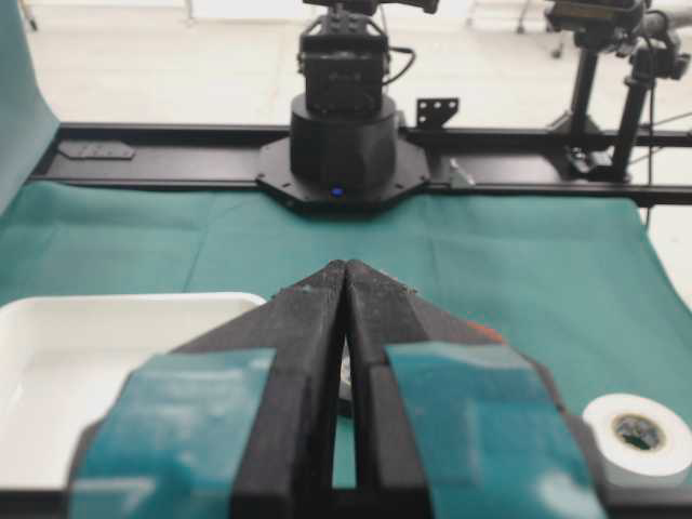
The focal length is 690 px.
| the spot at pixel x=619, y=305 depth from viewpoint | 26.2 inches. |
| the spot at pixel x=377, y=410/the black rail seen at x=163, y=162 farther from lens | The black rail seen at x=163, y=162. |
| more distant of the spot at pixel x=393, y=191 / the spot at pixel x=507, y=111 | The spot at pixel x=507, y=111. |
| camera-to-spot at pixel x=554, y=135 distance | 37.9 inches. |
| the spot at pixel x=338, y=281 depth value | 5.9 inches. |
